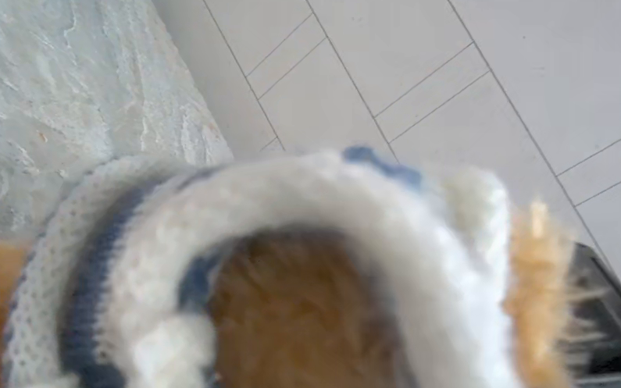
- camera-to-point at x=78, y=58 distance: 55.2 centimetres
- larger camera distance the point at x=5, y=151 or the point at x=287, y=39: the point at x=287, y=39
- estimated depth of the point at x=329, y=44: 77.9 centimetres
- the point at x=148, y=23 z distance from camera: 74.6 centimetres
